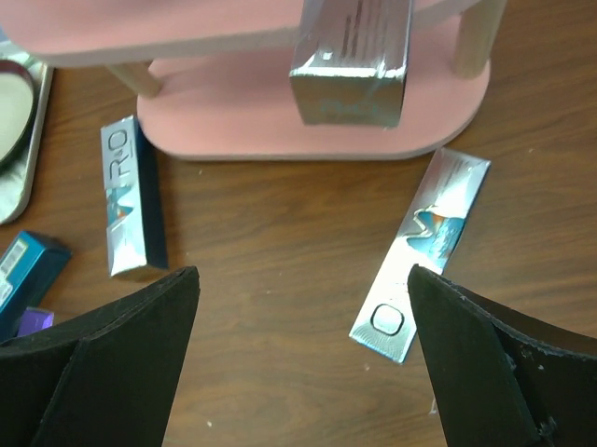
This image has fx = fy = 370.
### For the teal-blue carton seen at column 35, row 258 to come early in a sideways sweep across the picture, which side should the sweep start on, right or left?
left

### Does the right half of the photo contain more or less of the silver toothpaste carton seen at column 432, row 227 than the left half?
more

